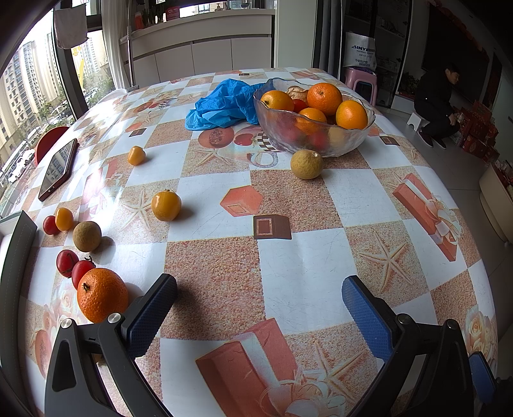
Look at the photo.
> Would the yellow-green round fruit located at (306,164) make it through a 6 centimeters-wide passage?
Yes
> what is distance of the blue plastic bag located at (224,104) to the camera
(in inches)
8.3 inches
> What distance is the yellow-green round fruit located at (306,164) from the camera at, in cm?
15.3 centimeters
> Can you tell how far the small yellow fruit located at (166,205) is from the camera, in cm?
13.1 centimeters
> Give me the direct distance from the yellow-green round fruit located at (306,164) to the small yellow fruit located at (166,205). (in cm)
11.3 centimeters
